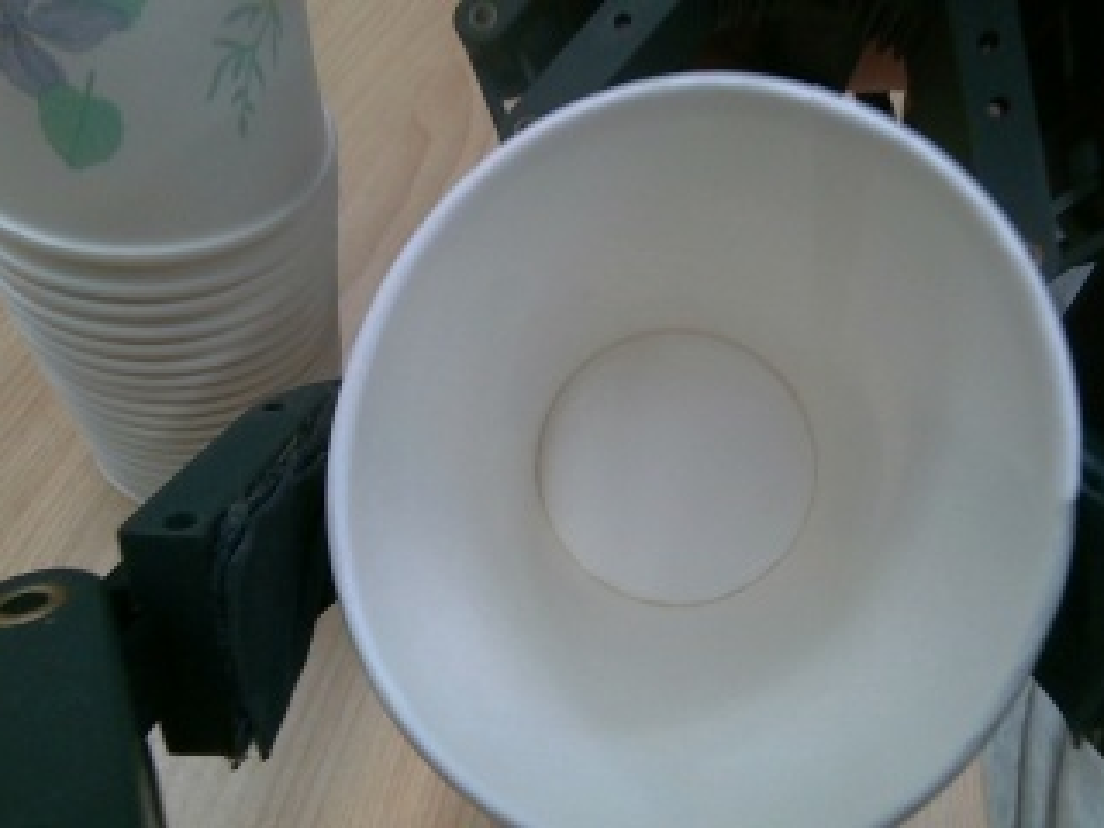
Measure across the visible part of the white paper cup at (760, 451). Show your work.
Physical size ≈ 7.3 cm
Edges: (332, 451), (1078, 451)
Size in pixels = 1078 − 332 = 746 px
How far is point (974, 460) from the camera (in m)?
0.083
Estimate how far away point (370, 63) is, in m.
0.345
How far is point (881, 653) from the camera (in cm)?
8.5
